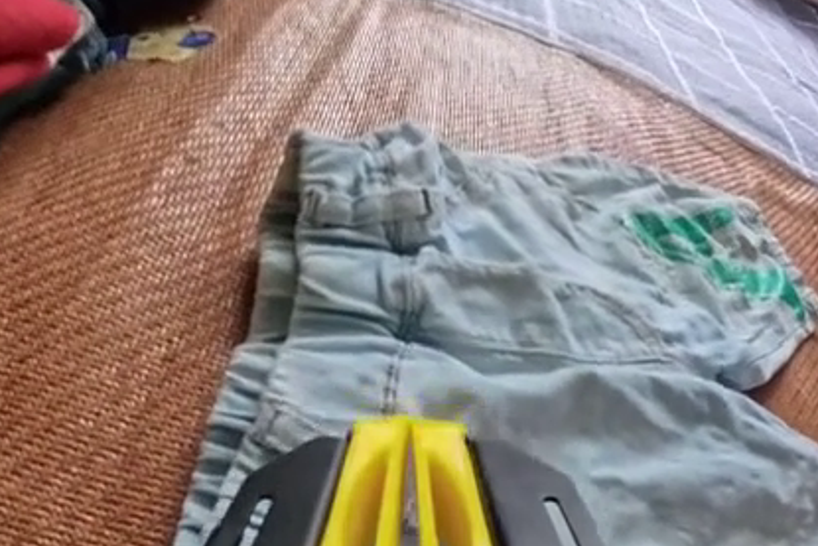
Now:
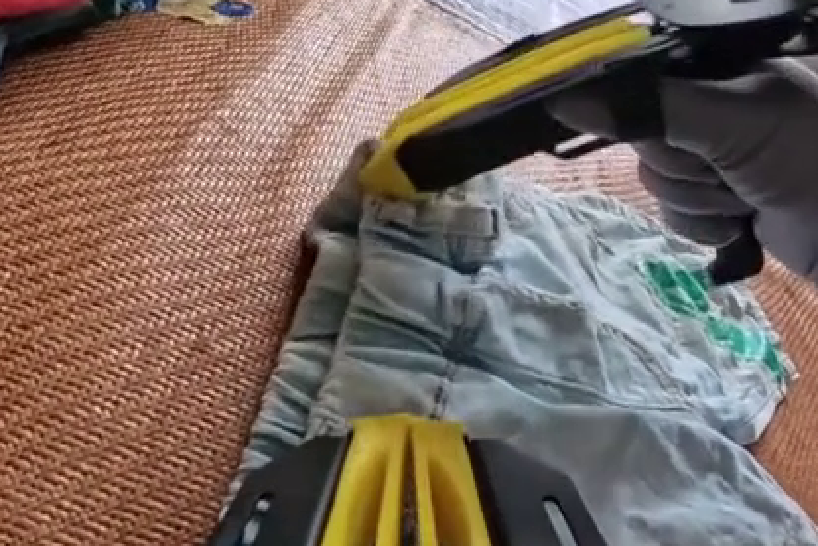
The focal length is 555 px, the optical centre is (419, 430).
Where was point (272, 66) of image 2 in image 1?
[234, 89]
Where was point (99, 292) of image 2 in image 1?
[80, 323]
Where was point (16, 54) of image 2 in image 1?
[1, 126]
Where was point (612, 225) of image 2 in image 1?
[593, 182]
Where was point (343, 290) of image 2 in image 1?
[287, 291]
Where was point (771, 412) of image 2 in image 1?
[791, 352]
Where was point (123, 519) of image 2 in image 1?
[106, 509]
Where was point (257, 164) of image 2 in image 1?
[220, 185]
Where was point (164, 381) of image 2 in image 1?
[138, 391]
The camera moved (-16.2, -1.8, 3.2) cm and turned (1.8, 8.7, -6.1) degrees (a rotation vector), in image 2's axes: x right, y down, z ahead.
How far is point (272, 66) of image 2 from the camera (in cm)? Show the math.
Match in image 1: (234, 89)
Lens distortion: too large to triangulate
Estimated depth ≈ 86.8 cm
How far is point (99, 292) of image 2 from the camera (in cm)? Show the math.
Match in image 1: (80, 323)
Lens distortion: too large to triangulate
Estimated depth ≈ 52.6 cm
